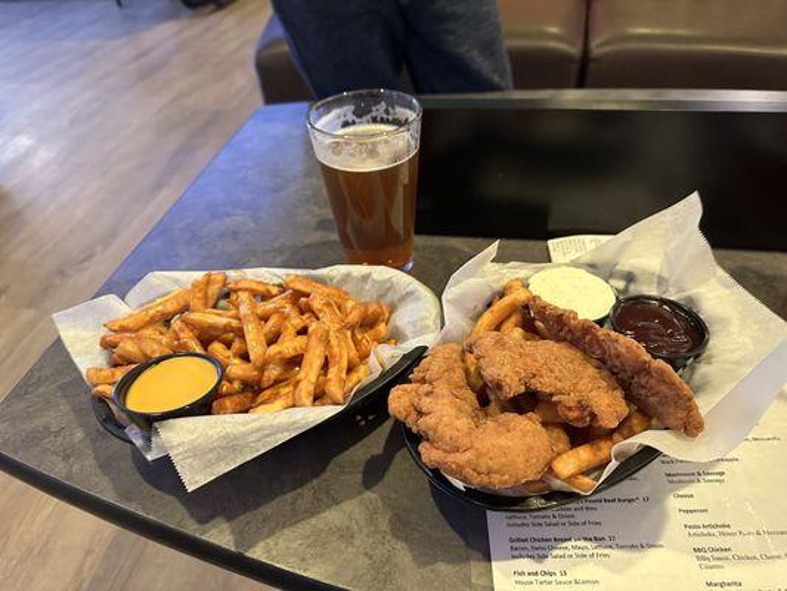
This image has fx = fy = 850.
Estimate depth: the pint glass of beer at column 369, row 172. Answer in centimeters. About 63.2 centimeters
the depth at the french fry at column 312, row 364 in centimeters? About 55.3 centimeters
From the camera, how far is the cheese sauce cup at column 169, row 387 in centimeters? About 54.3 centimeters
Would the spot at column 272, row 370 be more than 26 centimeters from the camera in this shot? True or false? True
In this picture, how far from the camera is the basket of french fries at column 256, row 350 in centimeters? About 56.5 centimeters
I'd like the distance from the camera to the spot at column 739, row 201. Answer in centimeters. About 67.1 centimeters
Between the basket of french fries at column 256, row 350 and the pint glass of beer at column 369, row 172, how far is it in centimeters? About 16.2 centimeters
